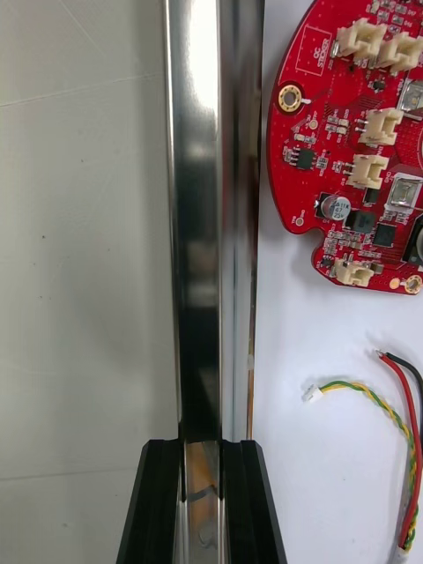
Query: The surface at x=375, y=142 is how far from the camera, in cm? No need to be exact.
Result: ~9 centimeters
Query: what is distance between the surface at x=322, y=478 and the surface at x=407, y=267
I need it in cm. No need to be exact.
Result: ~9 centimeters
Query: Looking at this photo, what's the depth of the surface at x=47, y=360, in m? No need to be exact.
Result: ~0.12 meters
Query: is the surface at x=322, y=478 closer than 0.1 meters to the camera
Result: no
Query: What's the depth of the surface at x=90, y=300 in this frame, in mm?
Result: ~111 millimeters
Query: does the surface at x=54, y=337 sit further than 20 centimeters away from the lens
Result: no
